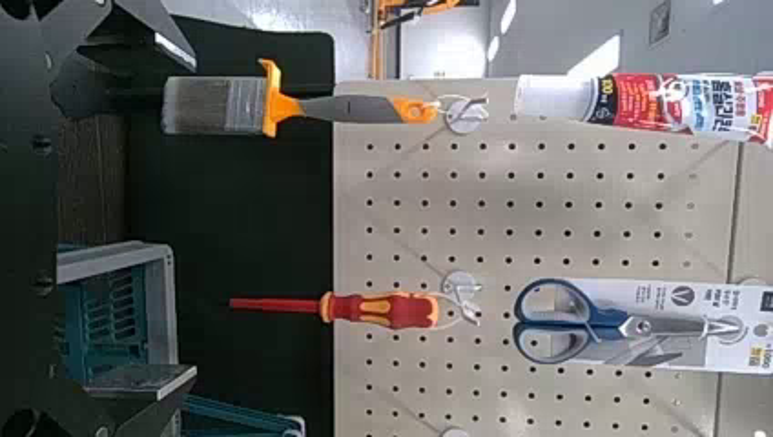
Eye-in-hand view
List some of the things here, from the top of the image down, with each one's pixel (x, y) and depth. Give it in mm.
- red and white tube: [722, 108]; 289 mm
- white pegboard hook: [462, 113]; 393 mm
- beige pegboard: [509, 203]; 404 mm
- white pegboard hook: [462, 288]; 412 mm
- red screwdriver: [400, 310]; 333 mm
- blue-handled scissors: [580, 325]; 315 mm
- teal plastic crate: [103, 326]; 326 mm

